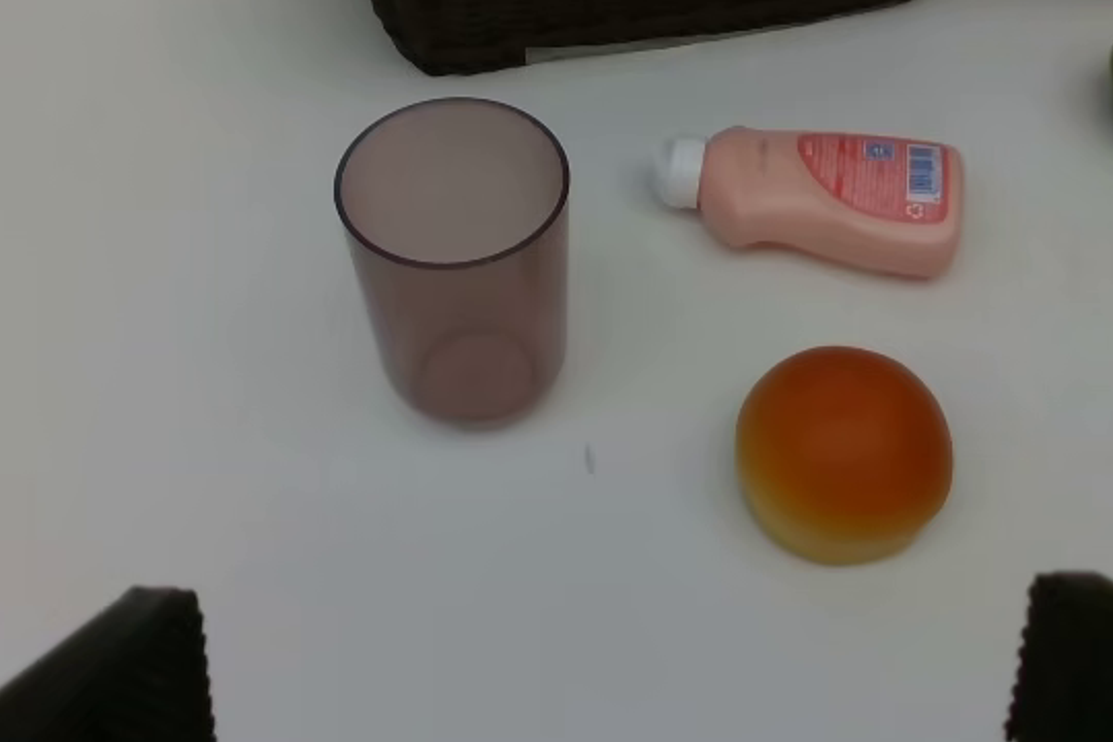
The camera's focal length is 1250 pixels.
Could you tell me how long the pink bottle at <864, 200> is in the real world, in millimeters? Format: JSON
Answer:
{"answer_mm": 111}
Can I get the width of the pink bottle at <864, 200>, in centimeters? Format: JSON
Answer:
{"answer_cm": 4}
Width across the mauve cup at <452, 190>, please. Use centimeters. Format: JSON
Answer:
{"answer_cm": 6}
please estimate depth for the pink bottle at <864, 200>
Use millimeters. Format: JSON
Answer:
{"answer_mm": 448}
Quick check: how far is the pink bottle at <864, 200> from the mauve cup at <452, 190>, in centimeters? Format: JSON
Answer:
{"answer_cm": 15}
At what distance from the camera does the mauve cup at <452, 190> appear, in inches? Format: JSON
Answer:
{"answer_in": 15}
